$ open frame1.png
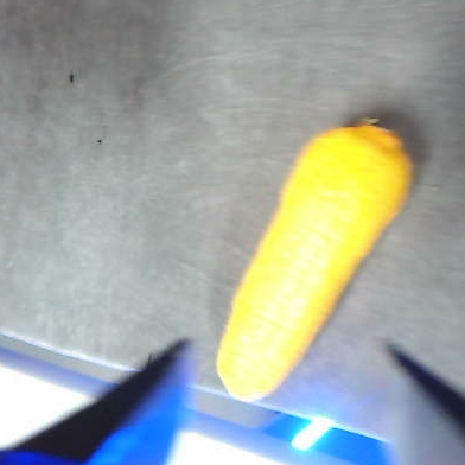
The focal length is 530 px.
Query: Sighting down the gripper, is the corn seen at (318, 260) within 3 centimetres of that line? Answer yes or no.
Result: yes
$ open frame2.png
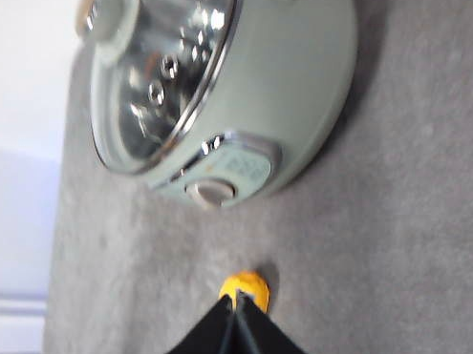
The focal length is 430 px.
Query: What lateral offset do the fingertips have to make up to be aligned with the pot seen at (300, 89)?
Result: right by 4.4 centimetres
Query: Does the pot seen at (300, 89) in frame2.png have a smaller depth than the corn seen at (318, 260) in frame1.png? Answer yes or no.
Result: no
